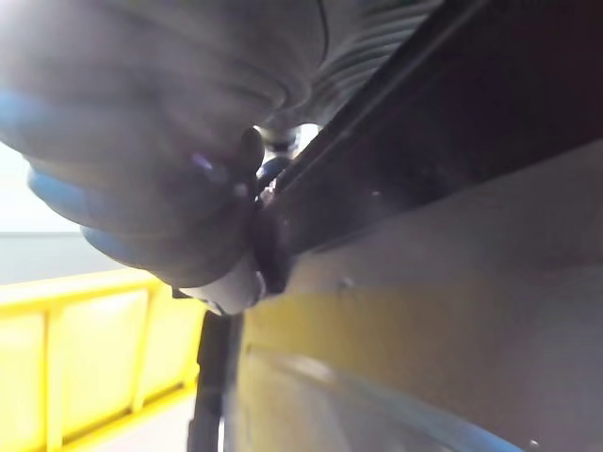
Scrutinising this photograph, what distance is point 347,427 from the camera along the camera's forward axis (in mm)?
127

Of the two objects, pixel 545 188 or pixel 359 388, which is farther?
pixel 359 388

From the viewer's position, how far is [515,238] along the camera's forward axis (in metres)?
0.07

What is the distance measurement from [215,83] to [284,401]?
0.18 metres

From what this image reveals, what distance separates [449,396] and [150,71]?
13.3cm

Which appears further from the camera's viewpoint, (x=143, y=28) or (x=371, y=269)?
(x=371, y=269)

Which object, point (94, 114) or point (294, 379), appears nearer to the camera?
point (94, 114)

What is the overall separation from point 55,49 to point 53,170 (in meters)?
0.03

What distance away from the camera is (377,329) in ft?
0.37

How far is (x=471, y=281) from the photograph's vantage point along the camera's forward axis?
8.5 centimetres

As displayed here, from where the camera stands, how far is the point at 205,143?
0.10 meters

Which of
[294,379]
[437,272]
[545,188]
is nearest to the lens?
[545,188]

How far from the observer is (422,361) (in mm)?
98

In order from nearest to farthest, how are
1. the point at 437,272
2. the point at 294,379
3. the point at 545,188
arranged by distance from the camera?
the point at 545,188 → the point at 437,272 → the point at 294,379

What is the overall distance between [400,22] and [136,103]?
8.5 centimetres

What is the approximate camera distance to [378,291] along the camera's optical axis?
11.3cm

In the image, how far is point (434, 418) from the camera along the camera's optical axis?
9.3 centimetres

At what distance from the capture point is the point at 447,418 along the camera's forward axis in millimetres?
89

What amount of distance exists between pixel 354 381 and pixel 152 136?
12.5 centimetres

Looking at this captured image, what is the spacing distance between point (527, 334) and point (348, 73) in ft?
0.32

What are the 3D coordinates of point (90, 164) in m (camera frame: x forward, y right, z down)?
(0.070, -0.050, -0.018)

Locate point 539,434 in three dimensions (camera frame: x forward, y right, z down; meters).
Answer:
(0.062, 0.054, 0.044)

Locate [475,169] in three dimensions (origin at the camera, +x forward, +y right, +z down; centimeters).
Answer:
(7.9, 5.0, -1.9)
